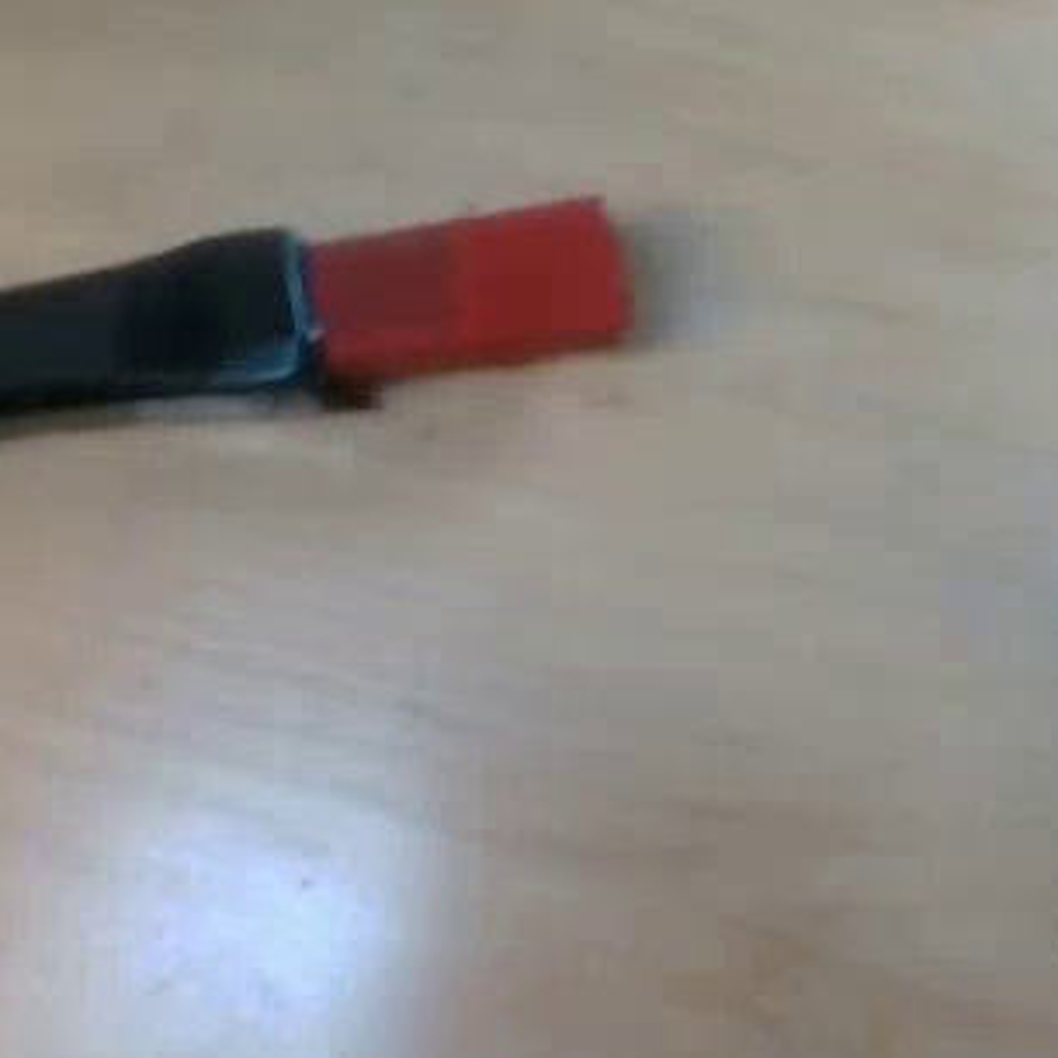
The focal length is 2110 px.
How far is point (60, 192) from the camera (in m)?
0.356
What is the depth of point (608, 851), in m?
0.321
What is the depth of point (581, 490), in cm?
33.4
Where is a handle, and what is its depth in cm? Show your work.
Pixel: (209, 313)
Opposite edges: (52, 281), (69, 408)
Span in pixels = √((69 − 52)² + (408 − 281)²) = 128 px
Real span ≈ 2.0 cm
Distance from the camera = focal length × real span ÷ span in pixels = 2110 × 2.0 ÷ 128 = 33.0 cm
